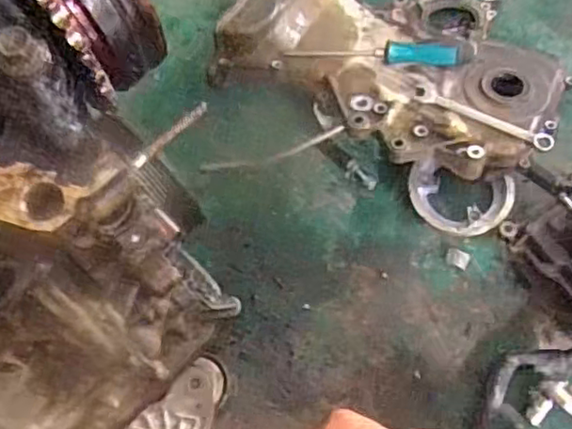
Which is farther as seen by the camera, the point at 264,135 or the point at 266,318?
the point at 264,135

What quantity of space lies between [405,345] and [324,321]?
0.306 ft

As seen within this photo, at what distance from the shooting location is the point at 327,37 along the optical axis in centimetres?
78.9

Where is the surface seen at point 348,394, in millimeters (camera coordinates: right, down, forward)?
(67, 192, 682)

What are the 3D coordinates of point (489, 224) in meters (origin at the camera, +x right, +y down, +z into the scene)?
(0.226, 0.011, 0.706)

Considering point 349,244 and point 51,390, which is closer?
point 51,390

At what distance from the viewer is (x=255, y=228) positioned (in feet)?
2.468

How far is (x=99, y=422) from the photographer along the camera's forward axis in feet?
1.891

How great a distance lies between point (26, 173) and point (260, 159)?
56.0 cm

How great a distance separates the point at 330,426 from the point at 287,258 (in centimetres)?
47.3

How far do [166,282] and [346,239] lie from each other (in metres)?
0.317

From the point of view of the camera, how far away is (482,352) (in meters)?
0.667

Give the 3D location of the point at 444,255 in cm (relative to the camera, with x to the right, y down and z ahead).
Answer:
(18.1, 4.7, 72.7)

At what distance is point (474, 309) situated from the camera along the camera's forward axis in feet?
2.257

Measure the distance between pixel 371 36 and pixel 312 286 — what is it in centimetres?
31.3

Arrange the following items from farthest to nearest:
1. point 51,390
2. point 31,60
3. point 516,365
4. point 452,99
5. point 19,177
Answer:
1. point 452,99
2. point 516,365
3. point 51,390
4. point 19,177
5. point 31,60

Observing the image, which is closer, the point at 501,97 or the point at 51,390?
the point at 51,390

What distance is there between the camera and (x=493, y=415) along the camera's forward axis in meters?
0.641

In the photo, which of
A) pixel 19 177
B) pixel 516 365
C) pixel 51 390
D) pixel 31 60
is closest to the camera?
pixel 31 60

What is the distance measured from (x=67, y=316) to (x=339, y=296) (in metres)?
0.393

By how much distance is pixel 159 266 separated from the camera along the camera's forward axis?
469 millimetres

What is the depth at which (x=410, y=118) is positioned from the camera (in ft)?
2.389

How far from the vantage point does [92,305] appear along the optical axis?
408 mm
